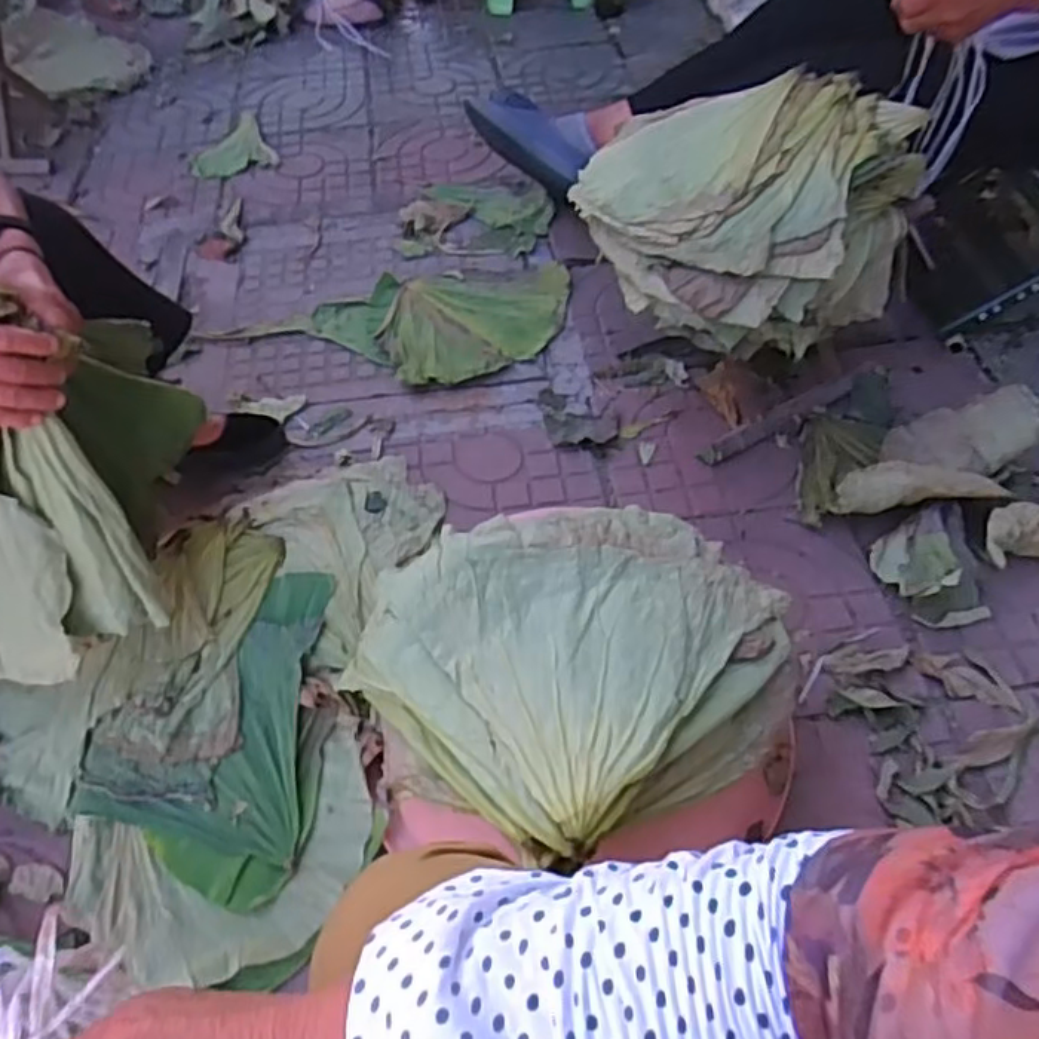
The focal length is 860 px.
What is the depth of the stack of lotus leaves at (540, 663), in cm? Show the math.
Endpoints: (341, 686), (794, 686)
Real span ≈ 43.1 cm
Apparent span = 794 - 341 = 453 px
Depth = focal length * real span / apparent span = 860 * 43.1 / 453 = 81.8 cm
